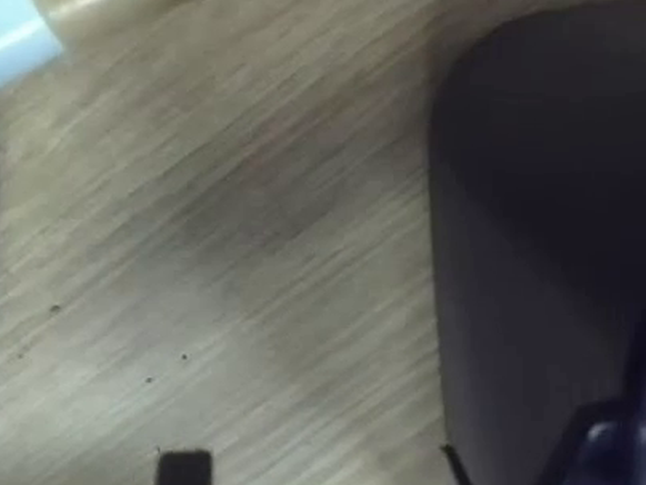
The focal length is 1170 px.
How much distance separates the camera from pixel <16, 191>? 0.290 m.
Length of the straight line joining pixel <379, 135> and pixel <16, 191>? 0.092 m.
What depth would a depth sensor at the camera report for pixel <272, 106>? 0.294 m.
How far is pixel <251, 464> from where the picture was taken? 0.325 m.
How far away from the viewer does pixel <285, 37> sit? 0.289 m.
